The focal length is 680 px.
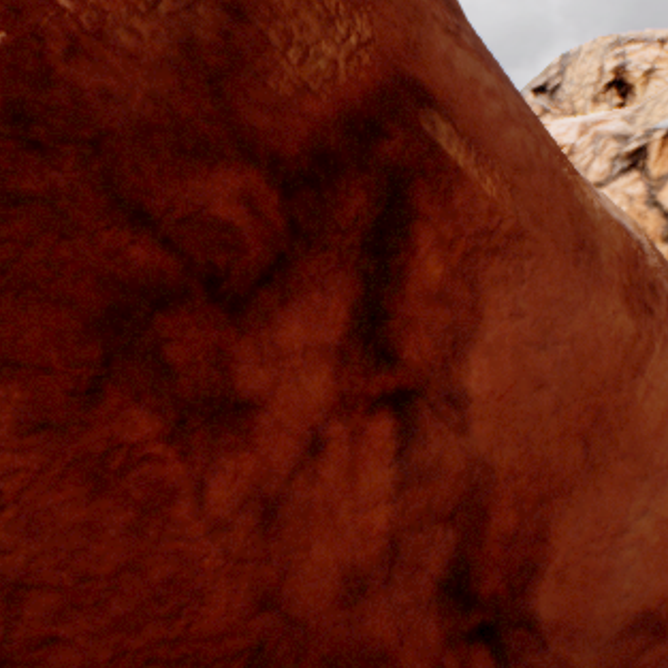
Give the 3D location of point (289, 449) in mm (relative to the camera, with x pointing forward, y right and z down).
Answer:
(3234, -206, 546)

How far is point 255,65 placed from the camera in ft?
10.2

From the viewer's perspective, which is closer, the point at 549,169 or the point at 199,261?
the point at 199,261

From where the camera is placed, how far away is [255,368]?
3.13 metres

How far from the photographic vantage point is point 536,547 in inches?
158

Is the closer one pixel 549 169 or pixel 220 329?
pixel 220 329

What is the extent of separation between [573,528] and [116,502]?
270 centimetres

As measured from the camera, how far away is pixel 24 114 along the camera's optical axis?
2768mm

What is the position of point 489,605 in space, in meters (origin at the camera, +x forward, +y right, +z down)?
(3.92, 0.91, 1.58)

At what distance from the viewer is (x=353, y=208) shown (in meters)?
3.29

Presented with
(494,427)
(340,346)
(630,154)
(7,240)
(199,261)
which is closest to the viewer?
(7,240)

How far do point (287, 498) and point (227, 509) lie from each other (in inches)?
11.5

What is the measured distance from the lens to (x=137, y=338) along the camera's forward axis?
9.60 ft

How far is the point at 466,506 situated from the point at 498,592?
2.07 ft

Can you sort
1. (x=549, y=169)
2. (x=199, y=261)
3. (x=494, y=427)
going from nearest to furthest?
(x=199, y=261)
(x=494, y=427)
(x=549, y=169)

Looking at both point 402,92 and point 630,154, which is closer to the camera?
point 402,92

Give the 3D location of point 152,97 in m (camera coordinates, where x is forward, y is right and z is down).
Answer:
(2.93, -0.76, -1.00)

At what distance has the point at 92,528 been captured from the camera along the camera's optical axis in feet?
9.72

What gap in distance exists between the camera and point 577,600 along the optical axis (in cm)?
416

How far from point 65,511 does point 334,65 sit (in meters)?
2.33

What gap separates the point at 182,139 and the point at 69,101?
0.46 m

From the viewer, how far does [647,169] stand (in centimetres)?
2355

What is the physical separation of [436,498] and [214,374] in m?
1.41
